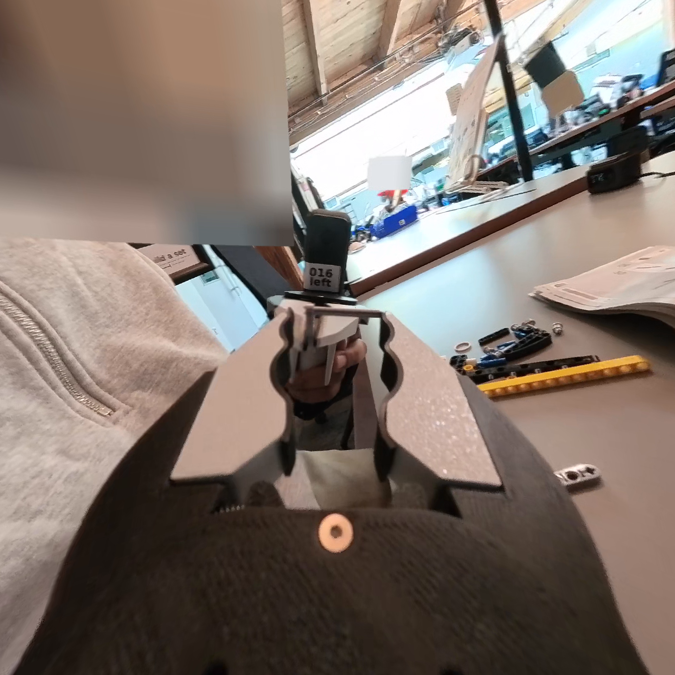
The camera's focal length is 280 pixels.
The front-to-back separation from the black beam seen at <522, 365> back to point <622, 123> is 59.4in.
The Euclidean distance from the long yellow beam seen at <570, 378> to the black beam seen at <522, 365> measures 1.2in.
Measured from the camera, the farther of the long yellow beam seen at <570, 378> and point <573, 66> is point <573, 66>.
